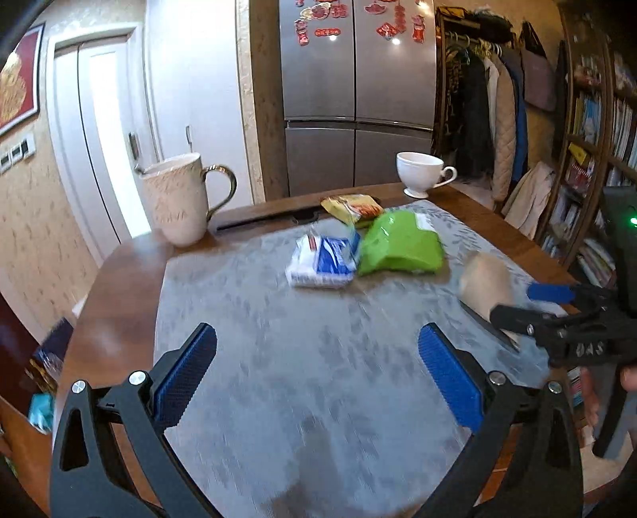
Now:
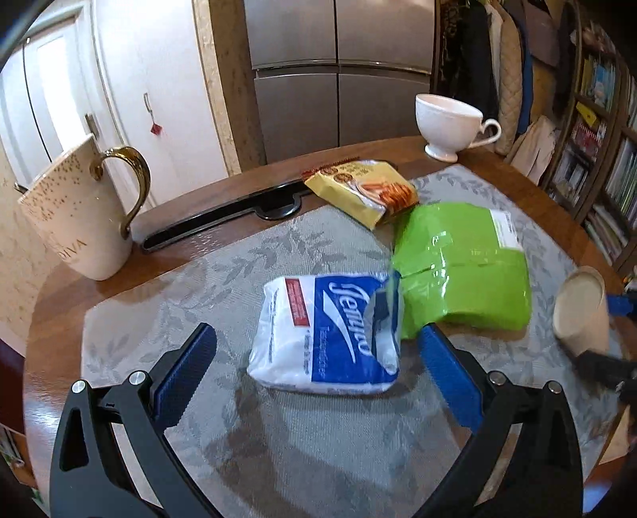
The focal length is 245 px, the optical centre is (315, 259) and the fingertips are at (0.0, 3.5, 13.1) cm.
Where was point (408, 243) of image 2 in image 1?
[371, 231]
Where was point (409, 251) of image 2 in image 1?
[370, 234]
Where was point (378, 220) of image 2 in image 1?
[355, 222]
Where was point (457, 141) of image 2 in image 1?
[424, 183]
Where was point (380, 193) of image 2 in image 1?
[360, 209]
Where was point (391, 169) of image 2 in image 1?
[371, 199]
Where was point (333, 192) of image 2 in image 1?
[335, 209]
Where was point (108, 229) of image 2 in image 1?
[199, 213]
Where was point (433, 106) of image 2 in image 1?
[405, 160]
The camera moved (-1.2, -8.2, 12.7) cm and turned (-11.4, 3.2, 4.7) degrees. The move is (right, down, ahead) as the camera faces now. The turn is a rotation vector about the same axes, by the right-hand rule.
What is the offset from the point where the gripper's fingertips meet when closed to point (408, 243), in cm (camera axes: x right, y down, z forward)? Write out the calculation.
Match in image 1: (371, 231)
Lens distortion: small
Corrected for the turn = (371, 231) rotated by (11.4, -3.2, -4.7) degrees = (354, 176)
Disparity in y = 176 - 243 = -67 px
Pixels from centre = 176 - 259 = -83 px
Depth = (focal length · move down - pixels from centre · move ahead) / disparity = (245 · (-8.2) - (-83) · 12.7) / (-67) = (-2009 - (-1054.1)) / (-67) = -954.9 / (-67) = 14.3 cm
Right of the camera ≈ 5.7 cm
Down from the camera ≈ -1.0 cm
Offset = (right, down, depth) - fingertips = (5.7, -1.0, 14.3) - (0.0, 3.5, 13.1) = (5.7, -4.5, 1.2) cm
Between the fingers? no
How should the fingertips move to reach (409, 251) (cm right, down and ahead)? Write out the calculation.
Match in image 1: (370, 234)
Lens distortion: small
Corrected for the turn = (370, 234) rotated by (11.4, -3.2, -4.7) degrees = (353, 180)
Disparity in y = 180 - 251 = -71 px
Pixels from centre = 180 - 259 = -79 px
Depth = (focal length · move down - pixels from centre · move ahead) / disparity = (245 · (-8.2) - (-79) · 12.7) / (-71) = (-2009 - (-1003.3)) / (-71) = -1005.7 / (-71) = 14.2 cm
Right of the camera ≈ 5.8 cm
Down from the camera ≈ -0.5 cm
Offset = (right, down, depth) - fingertips = (5.8, -0.5, 14.2) - (0.0, 3.5, 13.1) = (5.8, -4.0, 1.1) cm
Between the fingers? no
